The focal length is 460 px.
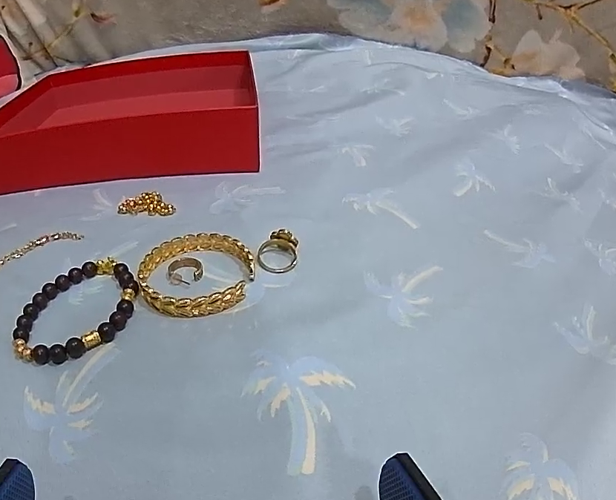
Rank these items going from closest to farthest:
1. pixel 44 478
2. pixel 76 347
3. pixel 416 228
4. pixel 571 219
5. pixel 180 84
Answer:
pixel 44 478 < pixel 76 347 < pixel 416 228 < pixel 571 219 < pixel 180 84

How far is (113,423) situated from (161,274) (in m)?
0.091

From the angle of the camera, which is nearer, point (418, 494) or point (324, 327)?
point (418, 494)

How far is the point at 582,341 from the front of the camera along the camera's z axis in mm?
205

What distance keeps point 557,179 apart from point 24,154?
17.17 inches

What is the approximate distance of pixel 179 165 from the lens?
1.041 feet

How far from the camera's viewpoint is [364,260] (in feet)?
0.799

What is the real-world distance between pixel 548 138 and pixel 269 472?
1.461 feet

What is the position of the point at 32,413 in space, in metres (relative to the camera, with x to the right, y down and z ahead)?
(-0.106, 0.061, 0.146)

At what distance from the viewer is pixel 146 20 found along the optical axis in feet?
1.957

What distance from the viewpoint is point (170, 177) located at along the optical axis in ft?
1.053

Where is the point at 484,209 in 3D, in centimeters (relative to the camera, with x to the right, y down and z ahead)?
(12.4, -3.2, 30.8)

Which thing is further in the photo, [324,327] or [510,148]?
[510,148]

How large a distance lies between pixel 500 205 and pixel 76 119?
42.7cm

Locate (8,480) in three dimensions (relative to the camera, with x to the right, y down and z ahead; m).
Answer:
(-0.067, 0.051, 0.078)

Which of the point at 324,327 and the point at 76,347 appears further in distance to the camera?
the point at 324,327

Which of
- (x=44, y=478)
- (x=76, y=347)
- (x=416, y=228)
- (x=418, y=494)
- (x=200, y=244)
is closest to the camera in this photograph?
(x=418, y=494)

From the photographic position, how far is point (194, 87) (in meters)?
0.508

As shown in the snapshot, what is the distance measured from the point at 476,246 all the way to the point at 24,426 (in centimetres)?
25.3

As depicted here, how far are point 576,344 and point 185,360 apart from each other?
0.190 m

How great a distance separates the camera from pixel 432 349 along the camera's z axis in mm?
193

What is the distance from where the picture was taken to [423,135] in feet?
1.354

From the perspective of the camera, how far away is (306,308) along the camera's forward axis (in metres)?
0.208
